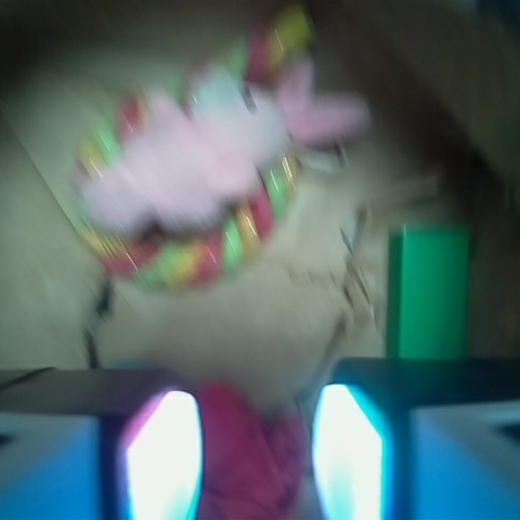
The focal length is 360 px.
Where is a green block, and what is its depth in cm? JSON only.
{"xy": [427, 257], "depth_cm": 14.9}
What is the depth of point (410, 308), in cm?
15.0
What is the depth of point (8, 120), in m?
0.151
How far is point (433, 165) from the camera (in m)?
0.162
